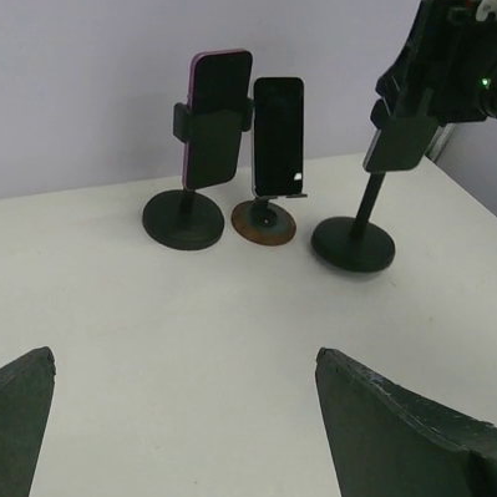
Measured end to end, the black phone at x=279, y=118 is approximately 14.2 cm.
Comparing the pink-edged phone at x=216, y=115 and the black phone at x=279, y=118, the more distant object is the black phone.
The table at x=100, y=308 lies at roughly 55.4 cm from the camera.
